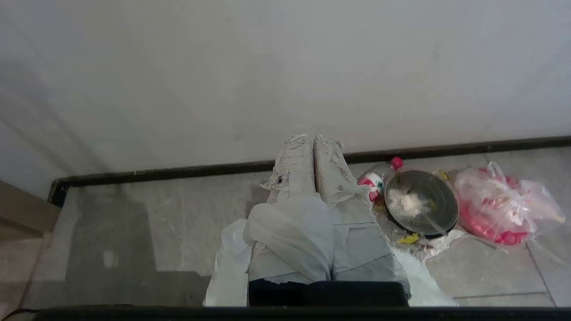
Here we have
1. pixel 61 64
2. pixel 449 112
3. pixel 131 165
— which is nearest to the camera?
pixel 61 64

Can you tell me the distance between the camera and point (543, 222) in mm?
688

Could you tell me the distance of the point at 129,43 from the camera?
1.494 ft

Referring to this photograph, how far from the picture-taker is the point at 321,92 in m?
0.59

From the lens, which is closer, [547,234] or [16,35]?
[16,35]

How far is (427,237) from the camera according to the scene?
648 mm

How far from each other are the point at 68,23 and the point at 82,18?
26mm

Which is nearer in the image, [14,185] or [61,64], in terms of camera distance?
[61,64]

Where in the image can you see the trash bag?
(289, 232)

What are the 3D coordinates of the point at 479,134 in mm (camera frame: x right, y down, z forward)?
(515, -69, 763)

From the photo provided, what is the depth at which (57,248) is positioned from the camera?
76.0cm

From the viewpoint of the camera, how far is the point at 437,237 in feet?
2.12

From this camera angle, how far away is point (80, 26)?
1.392 ft

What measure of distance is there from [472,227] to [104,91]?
2.775 ft

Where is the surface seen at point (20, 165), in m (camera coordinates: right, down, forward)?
(-0.661, 0.012, 0.714)

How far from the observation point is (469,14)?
45.1cm

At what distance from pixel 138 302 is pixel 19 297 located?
0.30 meters

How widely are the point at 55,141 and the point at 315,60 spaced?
2.039ft
